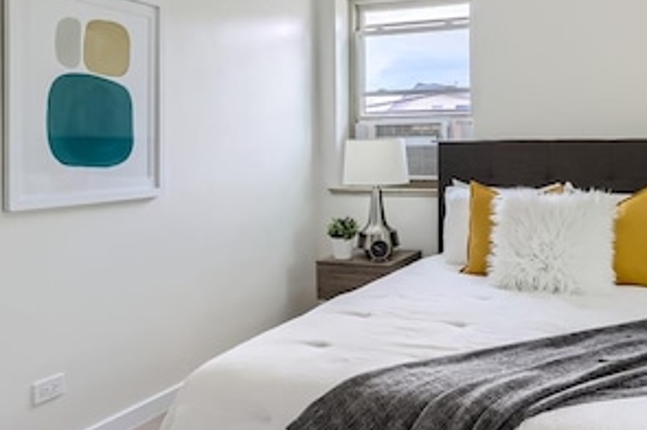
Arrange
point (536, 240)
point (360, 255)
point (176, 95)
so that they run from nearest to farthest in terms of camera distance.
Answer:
point (536, 240)
point (176, 95)
point (360, 255)

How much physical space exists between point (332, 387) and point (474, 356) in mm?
429

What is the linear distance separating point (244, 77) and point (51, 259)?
1.47 m

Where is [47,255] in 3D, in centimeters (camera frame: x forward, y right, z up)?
(270, -106, -14)

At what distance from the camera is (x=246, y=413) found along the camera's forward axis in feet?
5.85

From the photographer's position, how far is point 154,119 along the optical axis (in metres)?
3.07

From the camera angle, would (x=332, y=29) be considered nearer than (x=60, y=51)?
No

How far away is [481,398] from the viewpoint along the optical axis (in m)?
1.51

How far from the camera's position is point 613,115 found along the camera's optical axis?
3.31 m

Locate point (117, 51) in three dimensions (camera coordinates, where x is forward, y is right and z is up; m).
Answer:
(2.86, -0.88, 0.72)

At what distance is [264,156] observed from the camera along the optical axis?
3.83m

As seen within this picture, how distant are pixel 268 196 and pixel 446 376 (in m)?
2.37

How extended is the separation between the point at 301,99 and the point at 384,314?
2.22 meters

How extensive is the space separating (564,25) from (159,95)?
2.24m

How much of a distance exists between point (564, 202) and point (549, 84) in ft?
3.81

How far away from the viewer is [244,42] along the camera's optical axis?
363 centimetres

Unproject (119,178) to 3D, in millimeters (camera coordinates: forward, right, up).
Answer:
(2931, -868, 174)

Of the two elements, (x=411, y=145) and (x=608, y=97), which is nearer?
(x=608, y=97)

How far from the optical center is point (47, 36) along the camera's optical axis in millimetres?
2574

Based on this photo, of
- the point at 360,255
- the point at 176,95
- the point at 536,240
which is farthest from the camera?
the point at 360,255

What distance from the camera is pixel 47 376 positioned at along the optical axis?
2.74 m

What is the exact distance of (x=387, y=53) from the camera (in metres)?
4.22

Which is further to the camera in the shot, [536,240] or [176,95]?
[176,95]
